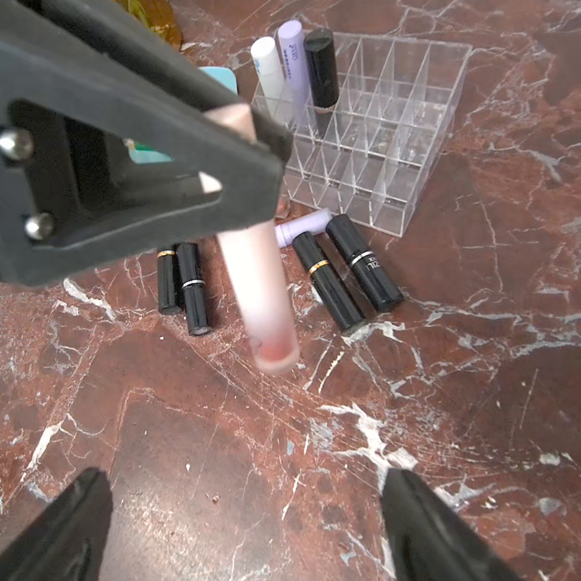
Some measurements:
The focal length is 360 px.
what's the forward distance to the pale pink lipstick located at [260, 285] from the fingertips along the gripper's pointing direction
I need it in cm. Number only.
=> 4.4
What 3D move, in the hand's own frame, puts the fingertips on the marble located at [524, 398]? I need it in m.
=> right 0.165; down 0.069; forward 0.102
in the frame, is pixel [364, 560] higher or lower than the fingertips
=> Lower.
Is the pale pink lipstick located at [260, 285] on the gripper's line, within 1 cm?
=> No.
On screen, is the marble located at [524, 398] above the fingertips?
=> Yes.
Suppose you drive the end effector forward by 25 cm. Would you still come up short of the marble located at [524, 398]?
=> No.
